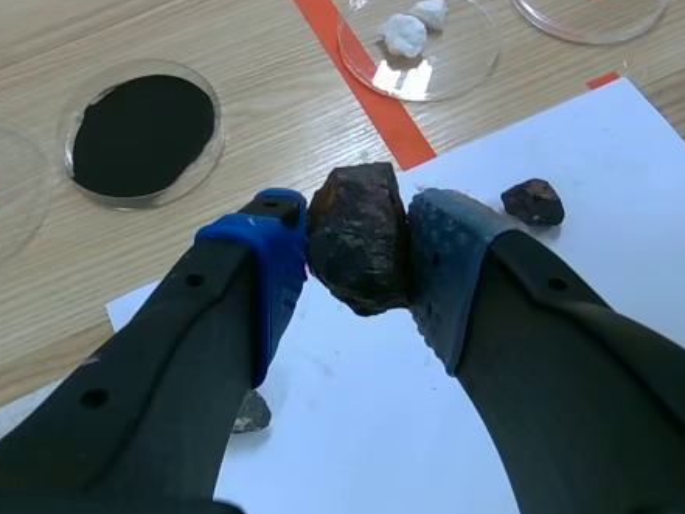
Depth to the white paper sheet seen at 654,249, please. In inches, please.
11.6 inches

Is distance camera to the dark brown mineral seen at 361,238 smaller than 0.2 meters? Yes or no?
yes

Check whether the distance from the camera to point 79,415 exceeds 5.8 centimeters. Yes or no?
yes

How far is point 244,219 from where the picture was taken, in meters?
0.120 meters

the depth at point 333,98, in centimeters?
33.1 centimeters

